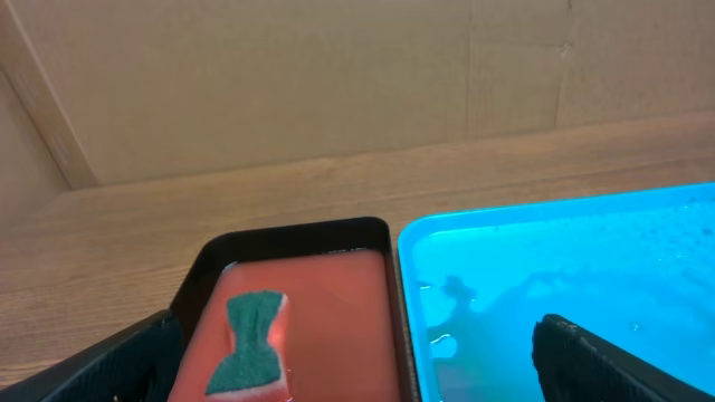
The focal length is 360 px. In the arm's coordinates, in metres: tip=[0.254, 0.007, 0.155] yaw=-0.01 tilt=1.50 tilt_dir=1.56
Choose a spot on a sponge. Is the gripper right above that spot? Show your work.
Sponge: at (249, 379)
Going straight down, the gripper lands: below the picture
Error right in the picture ≈ -0.090 m
Error up in the picture ≈ 0.084 m
Picture right, in the arm's axes = (cos(yaw), sin(yaw)) = (cos(-0.01), sin(-0.01)) = (1.000, -0.010)
Picture up, in the arm's axes = (-sin(yaw), cos(yaw)) = (0.010, 1.000)
Move = error right × picture right + error up × picture up = -0.090 × (1.000, -0.010) + 0.084 × (0.010, 1.000) = (-0.089, 0.085) m
Goal = tip + move = (0.254, 0.007) + (-0.089, 0.085) = (0.165, 0.092) m
Distance to move = √((-0.089)² + 0.085²) = 0.123 m
Lined up (within 0.02 m)? 0.123 ≥ 0.02, so no
